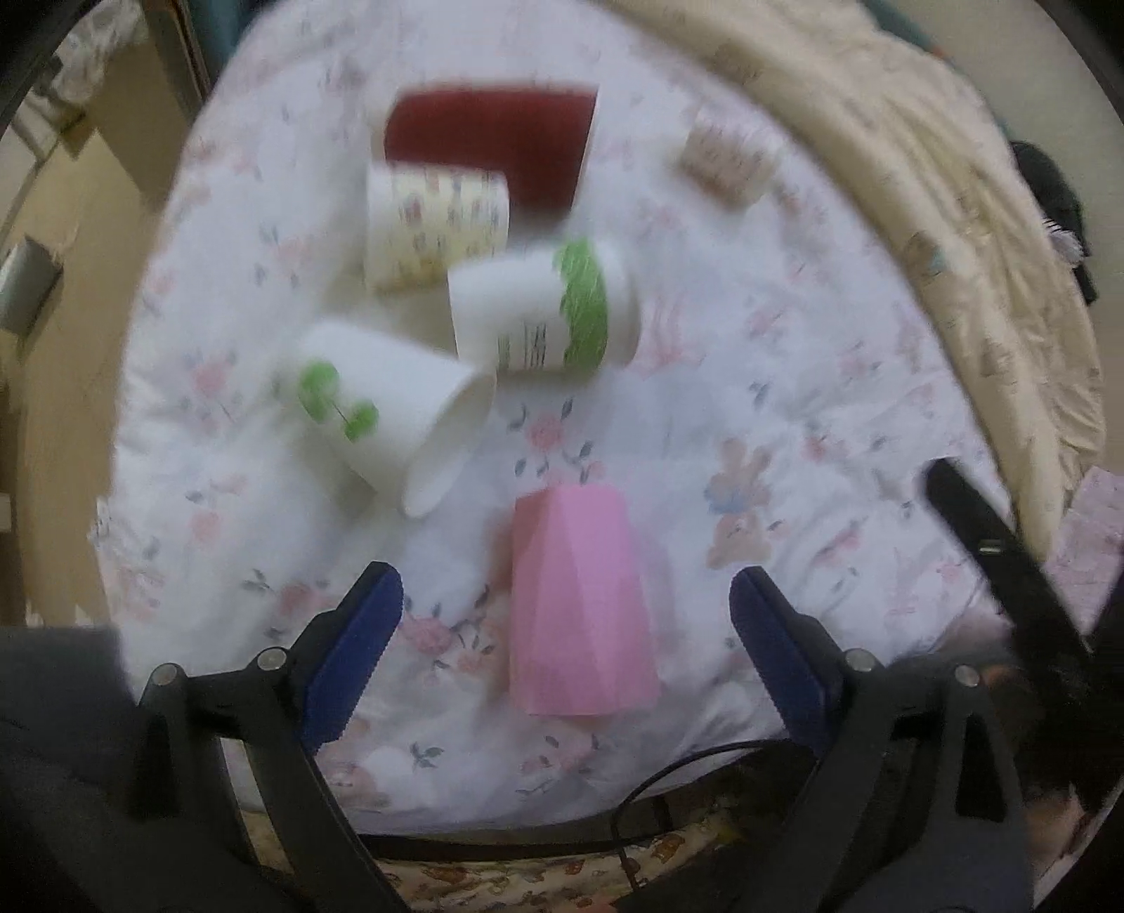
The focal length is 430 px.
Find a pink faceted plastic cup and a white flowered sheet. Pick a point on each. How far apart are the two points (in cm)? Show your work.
Pink faceted plastic cup: at (583, 657), depth ≈ 15.3 cm
White flowered sheet: at (786, 397), depth ≈ 27.3 cm
Difference in the image plane ≈ 18.8 cm
Depth difference = 27.3 - 15.3 = 12.0 cm
Straight-line distance = √(difference in the image plane² + depth difference²) = √(18.8² + 12.0²) = 22.3 cm
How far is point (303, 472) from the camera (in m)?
0.188
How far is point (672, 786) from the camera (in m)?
0.207
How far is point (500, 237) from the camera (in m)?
0.197
